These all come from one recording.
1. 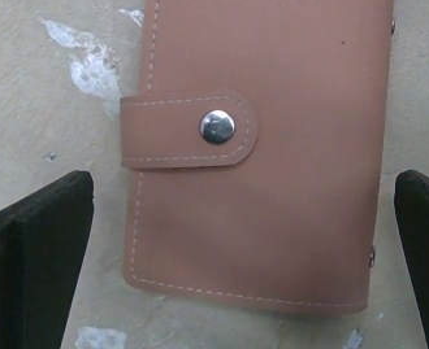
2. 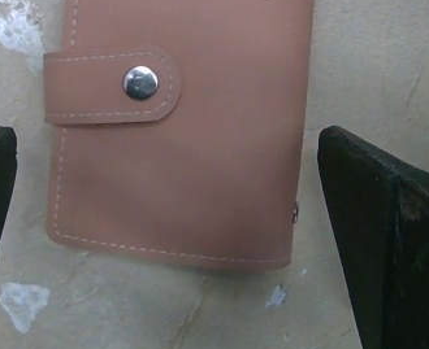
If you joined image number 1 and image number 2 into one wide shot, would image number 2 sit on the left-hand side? no
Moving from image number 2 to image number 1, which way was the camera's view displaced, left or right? left
